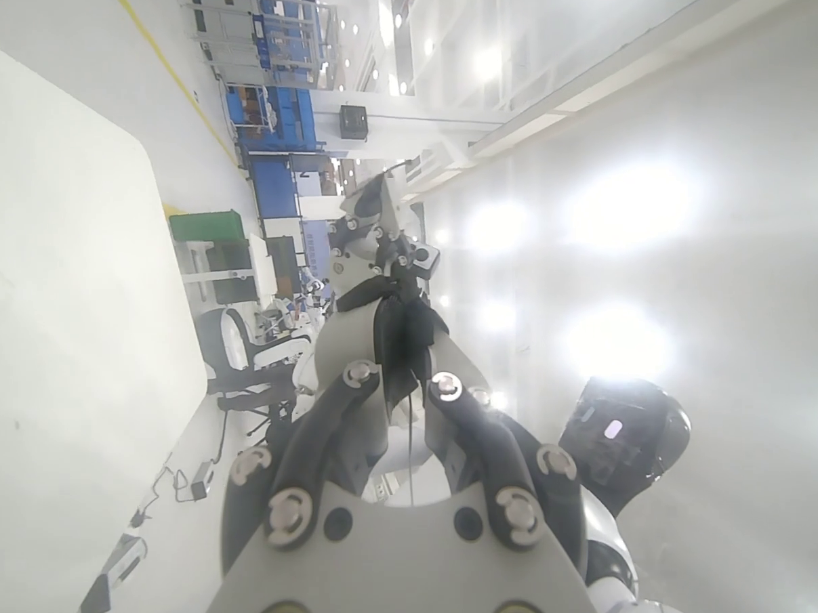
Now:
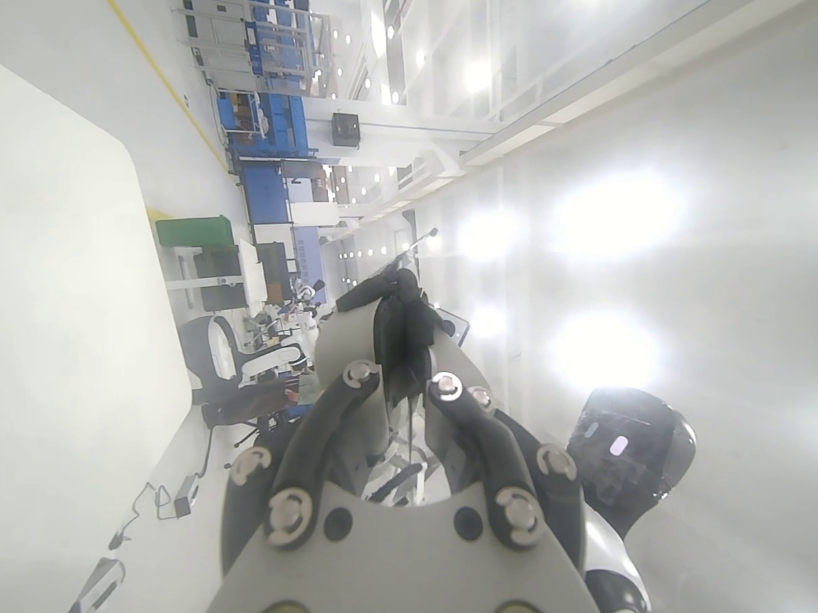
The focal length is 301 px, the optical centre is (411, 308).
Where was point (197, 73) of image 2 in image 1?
[206, 68]
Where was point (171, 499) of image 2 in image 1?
[188, 483]
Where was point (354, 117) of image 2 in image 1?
[362, 109]
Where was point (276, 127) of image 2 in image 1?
[284, 120]
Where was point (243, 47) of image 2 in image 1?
[251, 41]
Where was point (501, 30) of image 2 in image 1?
[511, 15]
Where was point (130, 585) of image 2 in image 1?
[152, 561]
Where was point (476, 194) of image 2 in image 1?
[485, 185]
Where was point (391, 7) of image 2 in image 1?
out of view
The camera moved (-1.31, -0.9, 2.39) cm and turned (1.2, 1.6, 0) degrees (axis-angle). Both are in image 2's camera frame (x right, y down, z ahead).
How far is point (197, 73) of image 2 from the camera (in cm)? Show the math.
In image 1: (206, 68)
Lens distortion: small
Corrected for the turn = (206, 68) rotated by (-1.2, -1.6, 0) degrees = (197, 74)
Shift in y = 74 - 73 = 1 px, too small to triangulate
Depth ≈ 409.5 cm
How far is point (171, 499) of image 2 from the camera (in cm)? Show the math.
In image 1: (188, 483)
Lens distortion: small
Corrected for the turn = (188, 483) rotated by (-1.2, -1.6, 0) degrees = (172, 495)
Shift in y = 495 - 499 = -4 px, too small to triangulate
Depth ≈ 195.1 cm
